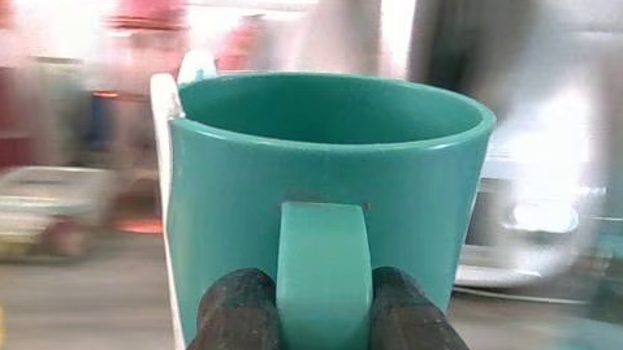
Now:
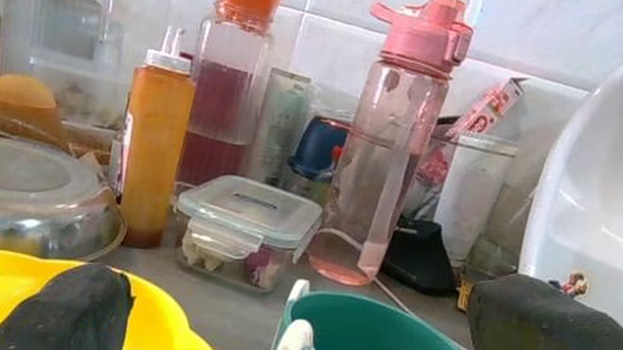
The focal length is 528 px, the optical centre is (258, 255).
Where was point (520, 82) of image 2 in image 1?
[260, 18]
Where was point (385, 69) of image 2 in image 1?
[126, 33]
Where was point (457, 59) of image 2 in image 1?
[181, 9]
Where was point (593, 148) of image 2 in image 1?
[313, 58]
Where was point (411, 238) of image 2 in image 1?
hidden
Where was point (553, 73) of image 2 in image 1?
[284, 4]
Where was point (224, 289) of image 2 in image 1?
[36, 267]
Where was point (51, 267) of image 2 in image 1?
out of view
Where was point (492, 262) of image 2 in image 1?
hidden
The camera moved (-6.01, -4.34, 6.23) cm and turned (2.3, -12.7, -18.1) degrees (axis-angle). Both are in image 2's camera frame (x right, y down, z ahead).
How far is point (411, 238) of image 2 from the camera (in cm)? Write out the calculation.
In image 1: hidden, so can't triangulate
Depth by eye ~ 55.6 cm
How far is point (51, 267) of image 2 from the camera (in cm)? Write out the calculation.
In image 1: out of view, so can't triangulate
Depth by eye ~ 28.0 cm
